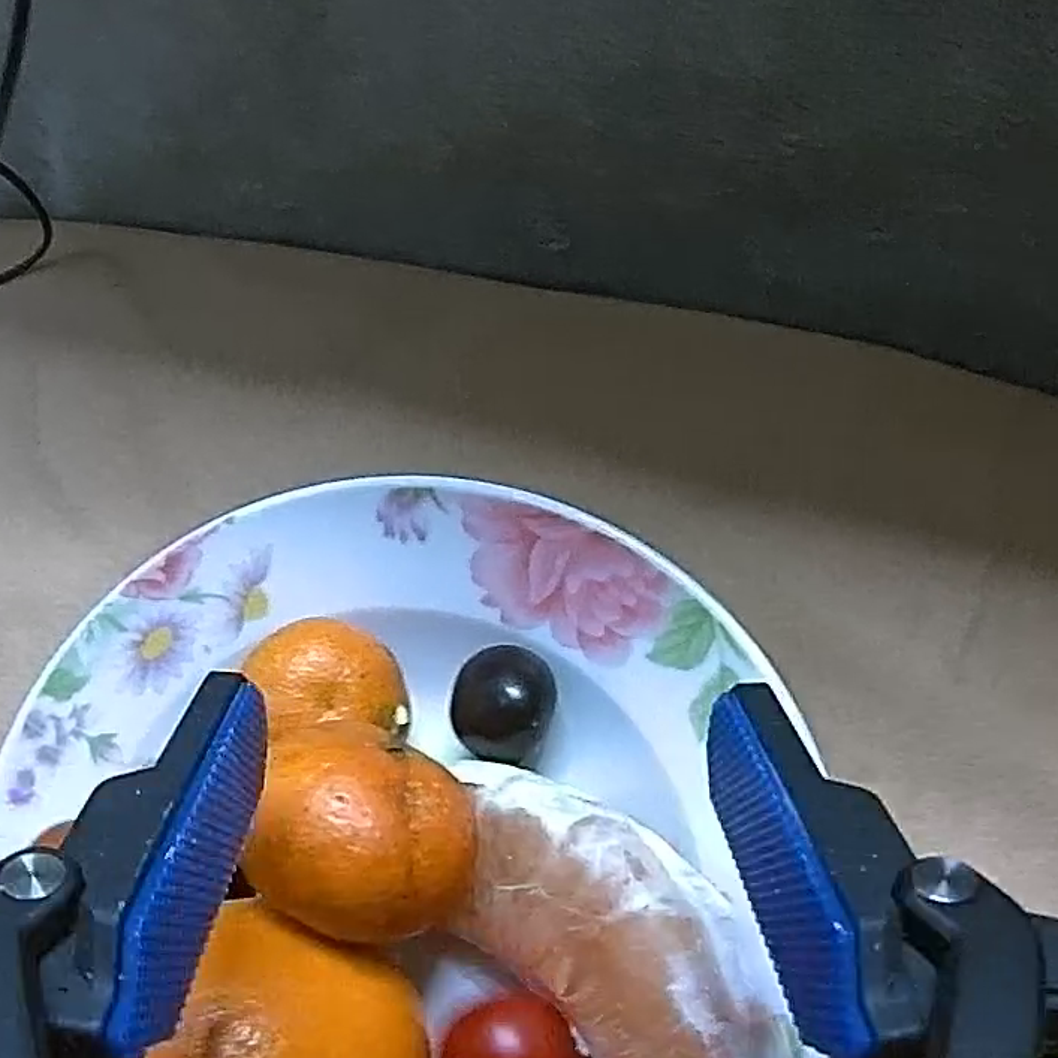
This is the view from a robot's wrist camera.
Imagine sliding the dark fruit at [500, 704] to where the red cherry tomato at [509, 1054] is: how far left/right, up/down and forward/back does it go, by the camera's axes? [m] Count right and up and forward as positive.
[+0.001, -0.058, -0.030]
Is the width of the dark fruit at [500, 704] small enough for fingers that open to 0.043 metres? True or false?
True
